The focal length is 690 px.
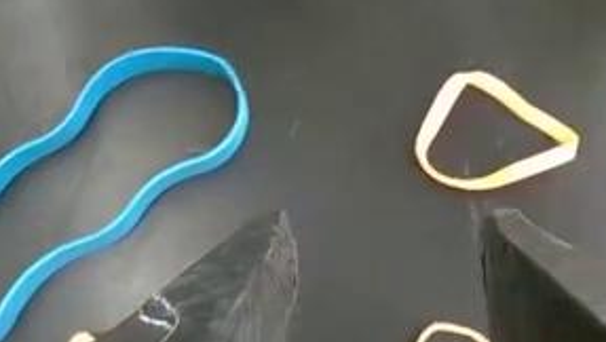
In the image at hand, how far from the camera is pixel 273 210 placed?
0.271m

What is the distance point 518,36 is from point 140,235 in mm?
179

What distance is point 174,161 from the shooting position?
0.901 feet

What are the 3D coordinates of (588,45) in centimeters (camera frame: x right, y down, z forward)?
(12.6, -5.5, 29.4)

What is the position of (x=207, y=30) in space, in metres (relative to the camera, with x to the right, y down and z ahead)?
(-0.040, -0.060, 0.289)

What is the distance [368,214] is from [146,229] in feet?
0.281

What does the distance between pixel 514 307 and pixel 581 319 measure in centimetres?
1.9

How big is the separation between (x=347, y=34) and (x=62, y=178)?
129 mm

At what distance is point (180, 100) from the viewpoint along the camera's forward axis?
281 millimetres

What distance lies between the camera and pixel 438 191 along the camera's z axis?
27.5 centimetres

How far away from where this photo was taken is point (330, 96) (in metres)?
0.284

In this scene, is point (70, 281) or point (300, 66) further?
point (300, 66)

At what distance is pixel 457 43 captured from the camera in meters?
0.292

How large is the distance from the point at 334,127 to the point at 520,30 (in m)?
0.094

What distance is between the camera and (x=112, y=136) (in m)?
0.277

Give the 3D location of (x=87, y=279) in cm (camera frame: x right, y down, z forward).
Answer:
(-8.0, 4.0, 26.2)

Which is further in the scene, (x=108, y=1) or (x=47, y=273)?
(x=108, y=1)

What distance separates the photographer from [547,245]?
8.7 cm

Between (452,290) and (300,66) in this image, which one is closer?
(452,290)

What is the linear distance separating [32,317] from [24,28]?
11.8cm

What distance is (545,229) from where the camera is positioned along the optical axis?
273 mm
